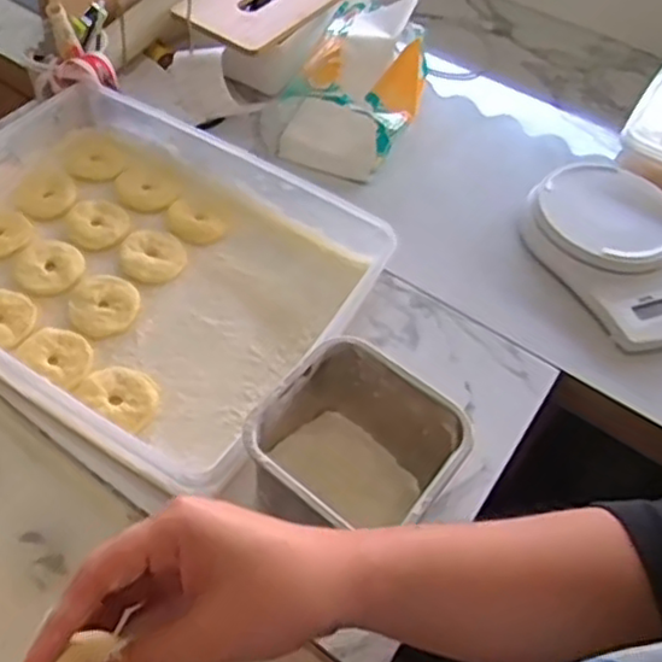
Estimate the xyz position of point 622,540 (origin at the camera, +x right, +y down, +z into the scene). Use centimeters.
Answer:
(13.1, 9.3, 38.2)

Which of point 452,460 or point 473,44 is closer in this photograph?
point 452,460

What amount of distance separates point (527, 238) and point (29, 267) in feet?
1.46

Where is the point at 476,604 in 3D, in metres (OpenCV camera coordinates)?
(0.060, 0.115, 0.352)

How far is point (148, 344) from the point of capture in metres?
0.61

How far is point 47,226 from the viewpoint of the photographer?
66.6 centimetres

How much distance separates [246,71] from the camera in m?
0.81

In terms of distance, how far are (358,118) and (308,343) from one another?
22.9cm

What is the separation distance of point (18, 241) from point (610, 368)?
20.22 inches

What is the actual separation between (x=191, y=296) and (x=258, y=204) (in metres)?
0.12

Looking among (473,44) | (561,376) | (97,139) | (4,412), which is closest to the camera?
(4,412)

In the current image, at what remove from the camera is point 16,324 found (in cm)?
60.2

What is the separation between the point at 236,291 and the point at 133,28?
350 millimetres

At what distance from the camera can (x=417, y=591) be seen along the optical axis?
346mm

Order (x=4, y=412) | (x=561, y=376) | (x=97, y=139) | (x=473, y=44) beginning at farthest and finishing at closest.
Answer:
(x=473, y=44), (x=97, y=139), (x=561, y=376), (x=4, y=412)

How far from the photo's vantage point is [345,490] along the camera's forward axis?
541mm

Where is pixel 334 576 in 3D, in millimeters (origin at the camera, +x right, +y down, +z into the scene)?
(0, 102, 338)

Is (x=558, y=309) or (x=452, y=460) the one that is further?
(x=558, y=309)

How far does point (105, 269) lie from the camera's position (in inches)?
25.34

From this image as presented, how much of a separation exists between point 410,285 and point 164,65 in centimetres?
36.9

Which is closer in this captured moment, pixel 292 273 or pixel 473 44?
pixel 292 273

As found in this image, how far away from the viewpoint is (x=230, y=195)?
71.6cm

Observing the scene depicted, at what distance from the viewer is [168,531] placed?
0.33 m
